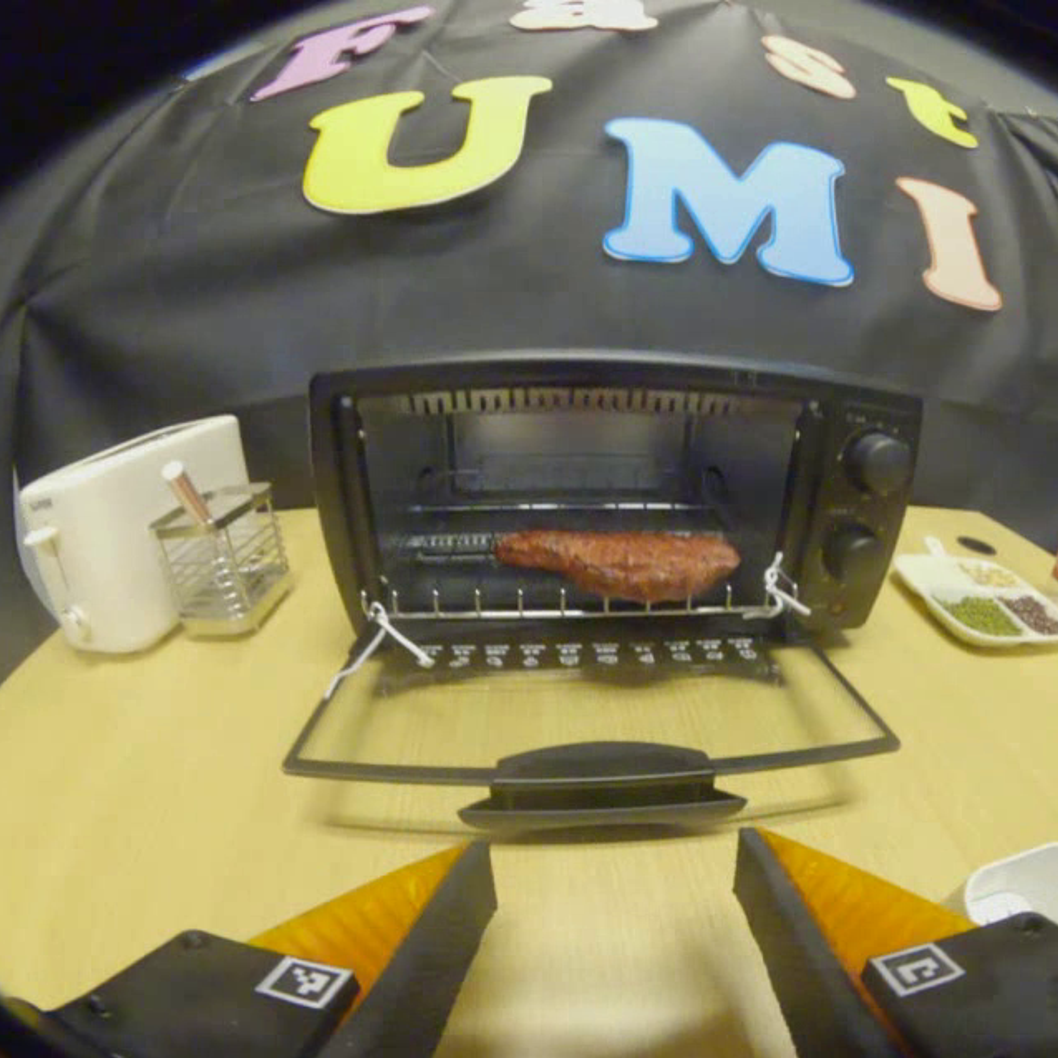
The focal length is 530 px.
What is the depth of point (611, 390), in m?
0.258
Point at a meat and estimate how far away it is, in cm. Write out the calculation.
Position in the image: (629, 566)
Edges: (501, 563), (733, 570)
Apparent size = √((733 - 501)² + (570 - 563)²) = 232 px
Physical size ≈ 13.7 cm
Depth = focal length · physical size / apparent size = 530 · 13.7 / 232 = 31.3 cm
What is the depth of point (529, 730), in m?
0.290
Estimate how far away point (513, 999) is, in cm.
14.5
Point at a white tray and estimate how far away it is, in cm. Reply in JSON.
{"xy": [937, 577], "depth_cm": 43.6}
